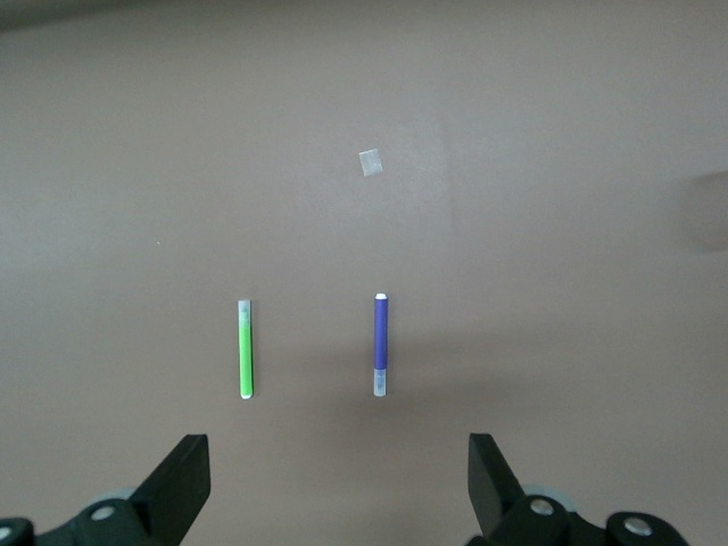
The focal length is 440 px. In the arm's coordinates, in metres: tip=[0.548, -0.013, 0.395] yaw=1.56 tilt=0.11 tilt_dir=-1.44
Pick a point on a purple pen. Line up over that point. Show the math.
Purple pen: pixel (380, 302)
Where the gripper would land: (395, 293)
Offset right in the image ≈ -0.019 m
Offset up in the image ≈ -0.009 m
Image right, in the arm's axes = (cos(yaw), sin(yaw)) = (cos(1.56), sin(1.56)) = (0.011, 1.000)
Image up, in the arm's axes = (-sin(yaw), cos(yaw)) = (-1.000, 0.011)
Move = offset right × image right + offset up × image up = -0.019 × (0.011, 1.000) + (-0.009) × (-1.000, 0.011) = (0.009, -0.019) m
Goal = tip + move = (0.548, -0.013) + (0.009, -0.019) = (0.557, -0.032) m
Distance to move = √(0.009² + (-0.019)²) = 0.021 m
Lined up already (within 0.02 m)? 0.021 ≥ 0.02, so no
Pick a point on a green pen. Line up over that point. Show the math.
Green pen: pixel (243, 306)
Where the gripper would land: (395, 293)
Offset right in the image ≈ -0.196 m
Offset up in the image ≈ -0.014 m
Image right, in the arm's axes = (cos(yaw), sin(yaw)) = (cos(1.56), sin(1.56)) = (0.011, 1.000)
Image up, in the arm's axes = (-sin(yaw), cos(yaw)) = (-1.000, 0.011)
Move = offset right × image right + offset up × image up = -0.196 × (0.011, 1.000) + (-0.014) × (-1.000, 0.011) = (0.012, -0.196) m
Goal = tip + move = (0.548, -0.013) + (0.012, -0.196) = (0.560, -0.209) m
Distance to move = √(0.012² + (-0.196)²) = 0.196 m
Lined up already (within 0.02 m)? 0.196 ≥ 0.02, so no
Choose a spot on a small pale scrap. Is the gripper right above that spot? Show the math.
Small pale scrap: pixel (370, 159)
Where the gripper would land: (395, 293)
Offset right in the image ≈ -0.028 m
Offset up in the image ≈ 0.167 m
Image right, in the arm's axes = (cos(yaw), sin(yaw)) = (cos(1.56), sin(1.56)) = (0.011, 1.000)
Image up, in the arm's axes = (-sin(yaw), cos(yaw)) = (-1.000, 0.011)
Move = offset right × image right + offset up × image up = -0.028 × (0.011, 1.000) + 0.167 × (-1.000, 0.011) = (-0.167, -0.026) m
Goal = tip + move = (0.548, -0.013) + (-0.167, -0.026) = (0.381, -0.039) m
Distance to move = √((-0.167)² + (-0.026)²) = 0.169 m
Lined up (within 0.02 m)? 0.169 ≥ 0.02, so no
